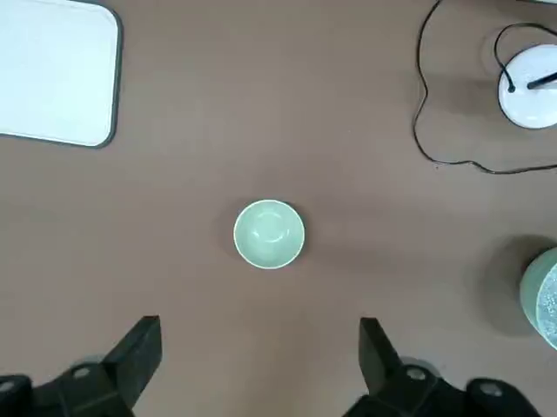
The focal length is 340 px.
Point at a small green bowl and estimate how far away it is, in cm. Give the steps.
Position in the image: (270, 234)
Edge pixels: (233, 234), (304, 234)
Size in the image = 304 - 233 = 71 px
True size ~ 12.7 cm
Distance = focal length * true size / size in the image = 340 * 12.7 / 71 = 60.8 cm
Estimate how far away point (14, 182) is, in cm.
62.0
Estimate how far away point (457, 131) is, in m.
0.600
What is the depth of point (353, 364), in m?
0.663
